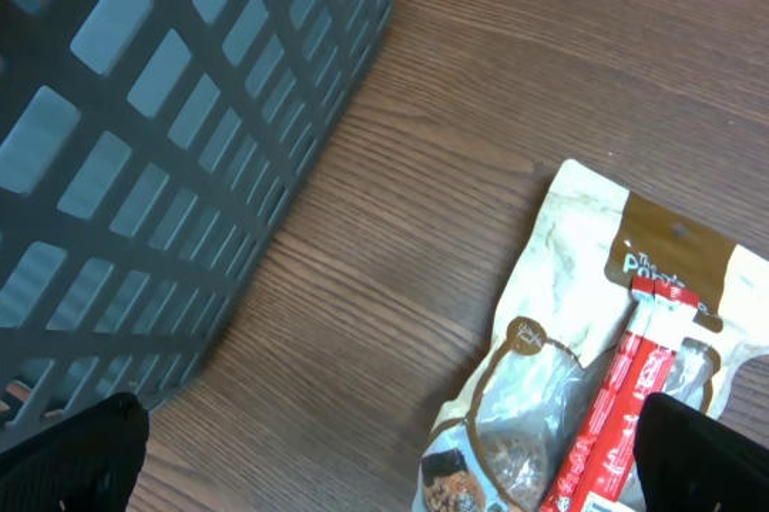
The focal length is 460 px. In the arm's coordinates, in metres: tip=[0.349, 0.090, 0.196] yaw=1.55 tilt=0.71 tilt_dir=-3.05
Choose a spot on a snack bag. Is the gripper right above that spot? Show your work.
Snack bag: pixel (611, 239)
Where the gripper would land: (412, 391)
Error right in the picture ~ 0.122 m
Error up in the picture ~ 0.091 m
Picture right, in the arm's axes = (cos(yaw), sin(yaw)) = (cos(1.55), sin(1.55)) = (0.021, 1.000)
Picture up, in the arm's axes = (-sin(yaw), cos(yaw)) = (-1.000, 0.021)
Move = error right * picture right + error up * picture up = 0.122 * (0.021, 1.000) + 0.091 * (-1.000, 0.021) = (-0.088, 0.124) m
Target = tip + move = (0.349, 0.090) + (-0.088, 0.124) = (0.261, 0.214) m
Distance to move = sqrt((-0.088)**2 + 0.124**2) = 0.152 m
Lined up (within 0.02 m)? 0.152 >= 0.02, so no
